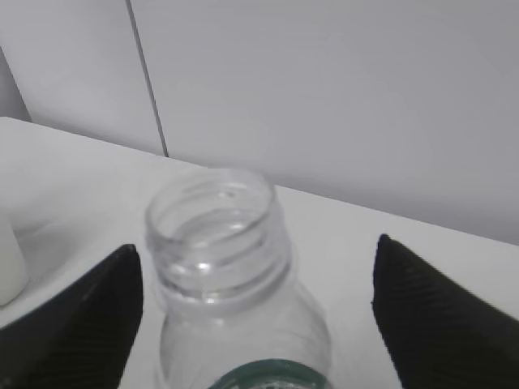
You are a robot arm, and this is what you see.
remaining gripper advance to the bottle at (x=244, y=327)? Answer: About 10.2 cm
To aim the TCP right at the bottle at (x=244, y=327), is that up or down in the image? Answer: Down
how much left or right till im lined up with the bottle at (x=244, y=327) Answer: Left by 0.7 cm
